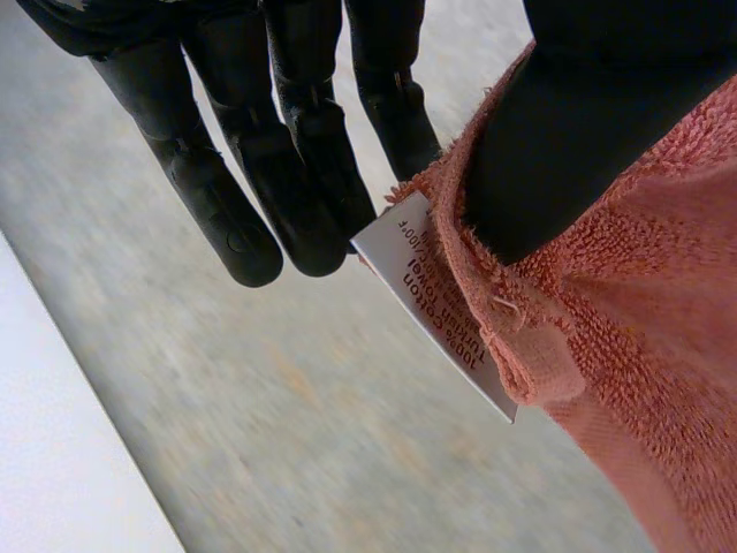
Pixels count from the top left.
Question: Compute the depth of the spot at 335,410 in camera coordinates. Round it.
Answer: The spot at 335,410 sits 20 inches from the camera.

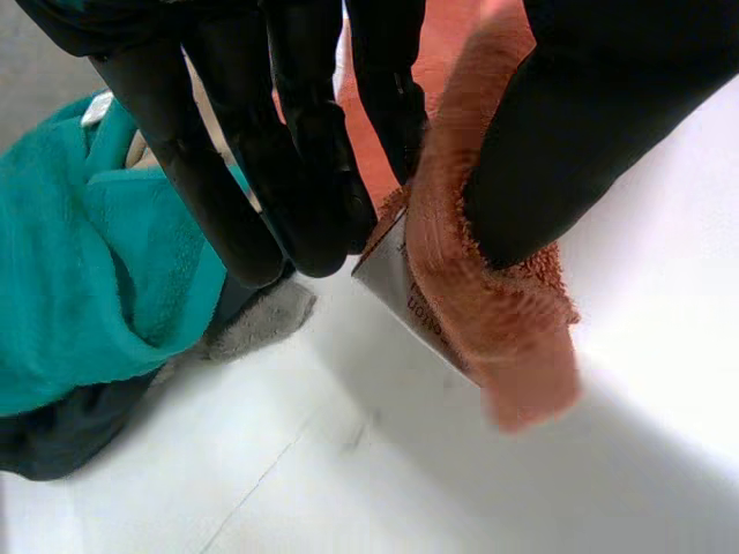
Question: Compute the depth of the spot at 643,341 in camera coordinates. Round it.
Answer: The spot at 643,341 sits 7 inches from the camera.

